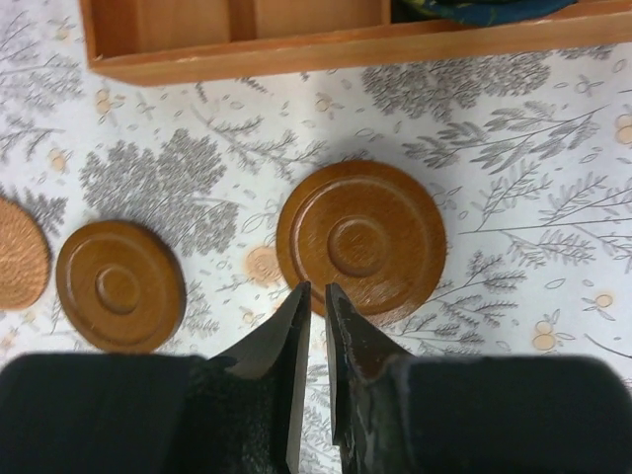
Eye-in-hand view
Scanning this image left to right, as in English, would you reach the orange wooden compartment box at pixel column 141, row 41 after or before the centre?
Before
If this photo were rotated 180 degrees, would the woven coaster at pixel column 25, row 257 end up right of centre?
Yes
